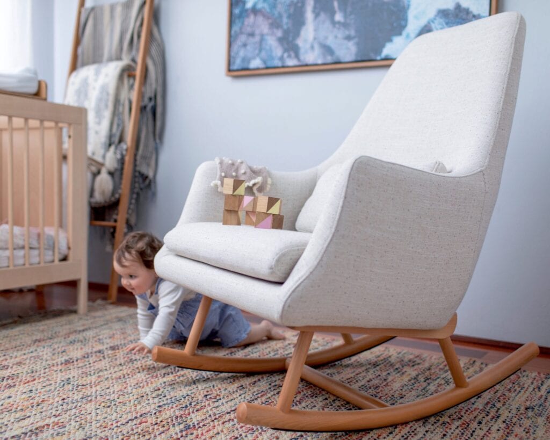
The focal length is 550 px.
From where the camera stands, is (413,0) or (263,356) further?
(413,0)

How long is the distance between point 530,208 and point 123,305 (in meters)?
1.57

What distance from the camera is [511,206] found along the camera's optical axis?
5.96 ft

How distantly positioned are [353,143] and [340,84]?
62 centimetres

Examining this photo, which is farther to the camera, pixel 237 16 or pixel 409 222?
pixel 237 16

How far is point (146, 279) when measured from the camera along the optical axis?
5.14 ft

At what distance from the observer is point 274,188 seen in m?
1.54

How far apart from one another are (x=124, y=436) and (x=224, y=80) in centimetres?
167

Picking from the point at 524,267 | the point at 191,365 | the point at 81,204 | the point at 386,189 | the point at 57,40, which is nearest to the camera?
the point at 386,189

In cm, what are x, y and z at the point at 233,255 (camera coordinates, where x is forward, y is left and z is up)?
(108, 8, -7)

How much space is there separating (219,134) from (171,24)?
57 centimetres

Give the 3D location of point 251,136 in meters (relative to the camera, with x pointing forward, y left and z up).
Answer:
(2.32, 0.10, 0.35)

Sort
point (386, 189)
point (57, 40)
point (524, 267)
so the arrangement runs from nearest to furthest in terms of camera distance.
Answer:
point (386, 189), point (524, 267), point (57, 40)

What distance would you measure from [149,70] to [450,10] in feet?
4.27

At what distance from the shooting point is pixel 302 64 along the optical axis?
215 cm

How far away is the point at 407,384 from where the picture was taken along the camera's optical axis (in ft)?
4.61

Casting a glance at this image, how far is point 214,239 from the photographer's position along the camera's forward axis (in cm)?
116

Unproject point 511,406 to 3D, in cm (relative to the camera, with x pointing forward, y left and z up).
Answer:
(126, -54, -43)

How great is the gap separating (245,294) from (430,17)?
135cm

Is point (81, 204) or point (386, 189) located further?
point (81, 204)

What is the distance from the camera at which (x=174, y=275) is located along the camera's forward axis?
1.29 metres

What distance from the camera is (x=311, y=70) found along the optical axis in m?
2.13

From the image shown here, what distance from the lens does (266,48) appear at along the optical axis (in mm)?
2227
